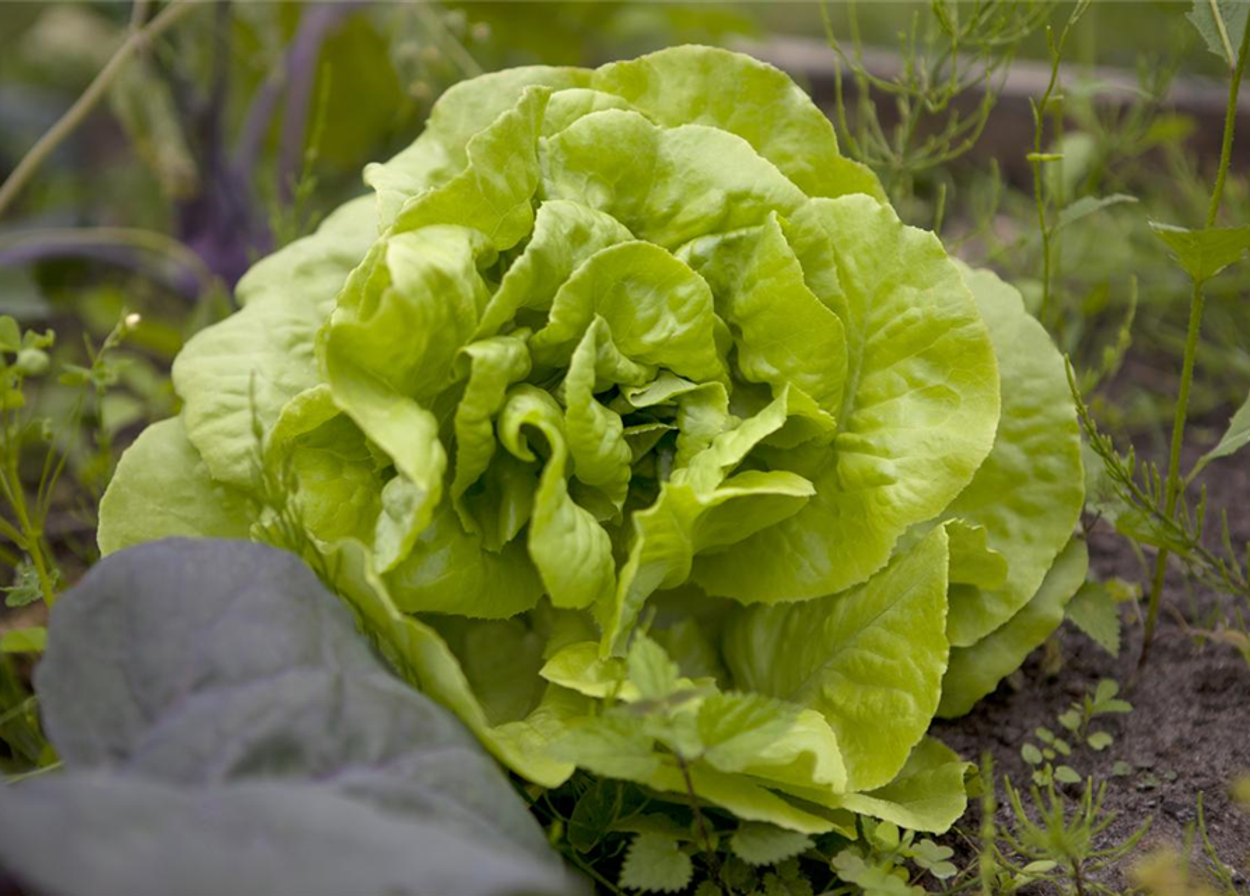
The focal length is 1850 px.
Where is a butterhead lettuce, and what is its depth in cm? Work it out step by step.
Location: (645, 445)
Edges: (240, 298), (1065, 592)
Size in the image = sqrt((1065 - 240)**2 + (592 - 298)**2) = 876 px
Real size ~ 25.7 cm
Depth = focal length * real size / size in the image = 1850 * 25.7 / 876 = 54.3 cm
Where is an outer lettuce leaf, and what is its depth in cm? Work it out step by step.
Location: (879, 415)
Edges: (818, 594), (935, 238)
Size in the image = sqrt((935 - 818)**2 + (594 - 238)**2) = 375 px
Real size ~ 11.2 cm
Depth = focal length * real size / size in the image = 1850 * 11.2 / 375 = 55.3 cm
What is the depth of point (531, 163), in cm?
53.9
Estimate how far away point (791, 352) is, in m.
0.544
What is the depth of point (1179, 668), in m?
0.624
